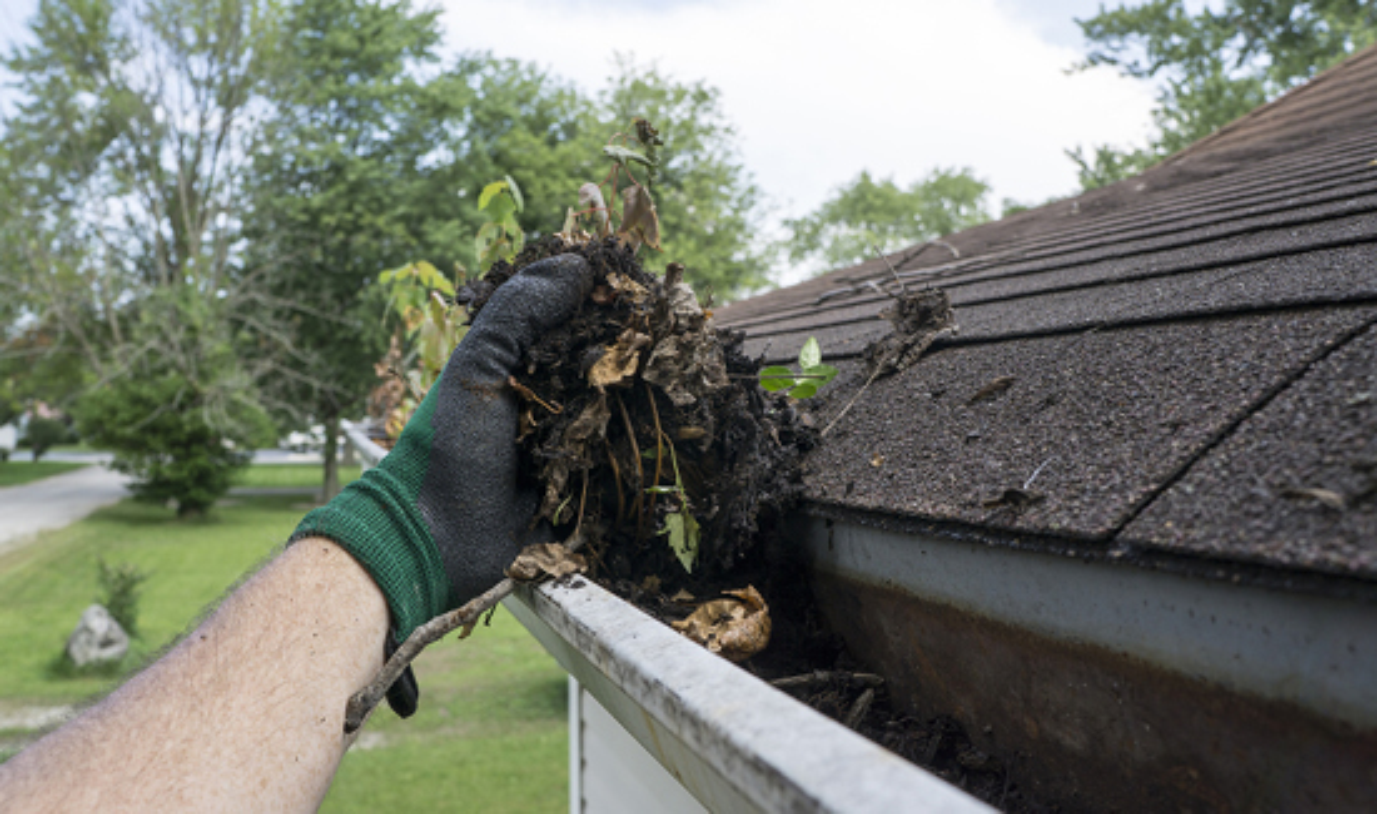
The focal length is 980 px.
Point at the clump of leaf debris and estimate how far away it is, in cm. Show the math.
Pixel: (649, 424)
Edge pixels: (547, 239), (729, 569)
Apparent size = sqrt((729 - 547)^2 + (569 - 239)^2) = 377 px
Physical size ≈ 14.6 cm
Depth = focal length * physical size / apparent size = 980 * 14.6 / 377 = 38.0 cm
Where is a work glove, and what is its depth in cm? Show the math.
Pixel: (456, 467)
Edge pixels: (391, 702), (557, 256)
Apparent size = sqrt((557 - 391)^2 + (702 - 256)^2) = 476 px
Physical size ≈ 18.5 cm
Depth = focal length * physical size / apparent size = 980 * 18.5 / 476 = 38.1 cm
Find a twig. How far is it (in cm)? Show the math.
Pixel: (426, 639)
Edge pixels: (346, 712), (577, 534)
Apparent size = sqrt((577 - 346)^2 + (712 - 534)^2) = 292 px
Physical size ≈ 10.4 cm
Depth = focal length * physical size / apparent size = 980 * 10.4 / 292 = 34.9 cm
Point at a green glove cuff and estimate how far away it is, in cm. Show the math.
Pixel: (391, 529)
Edge pixels: (404, 639), (431, 389)
Apparent size = sqrt((431 - 404)^2 + (639 - 389)^2) = 251 px
Physical size ≈ 9.6 cm
Depth = focal length * physical size / apparent size = 980 * 9.6 / 251 = 37.5 cm
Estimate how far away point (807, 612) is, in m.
0.37
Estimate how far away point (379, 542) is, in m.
0.37
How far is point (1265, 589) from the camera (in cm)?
21.7
